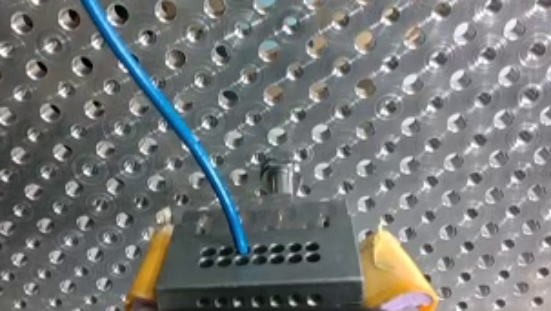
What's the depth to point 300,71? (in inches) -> 9.3 in
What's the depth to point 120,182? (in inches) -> 10.4 in
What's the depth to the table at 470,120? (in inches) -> 9.7 in
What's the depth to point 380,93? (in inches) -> 9.5 in
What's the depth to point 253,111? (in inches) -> 9.6 in
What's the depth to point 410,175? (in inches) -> 10.2 in
